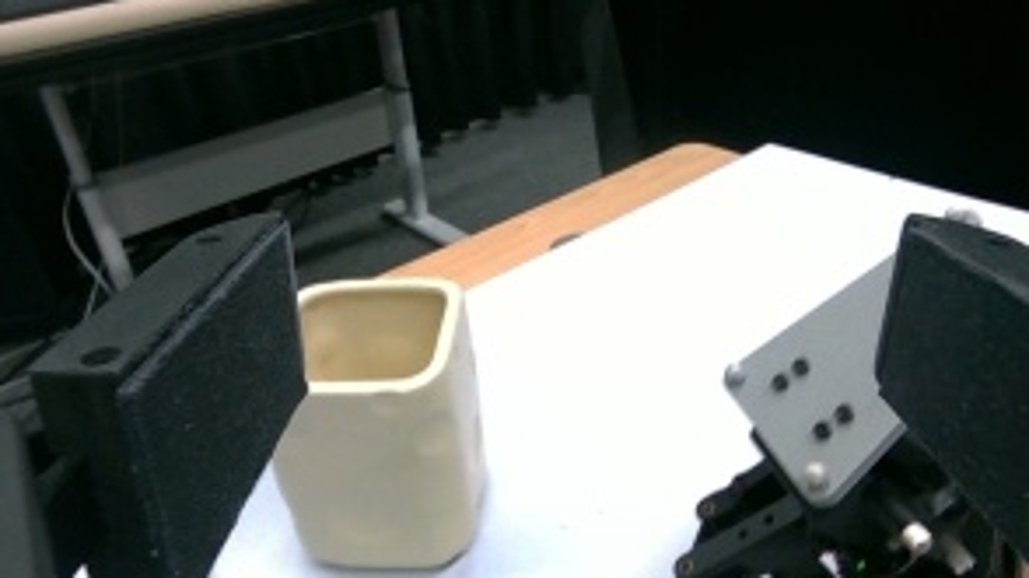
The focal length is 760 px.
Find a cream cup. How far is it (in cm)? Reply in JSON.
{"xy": [379, 411], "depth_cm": 28.4}
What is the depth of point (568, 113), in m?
2.869
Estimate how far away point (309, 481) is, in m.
0.306
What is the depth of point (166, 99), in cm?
187.8
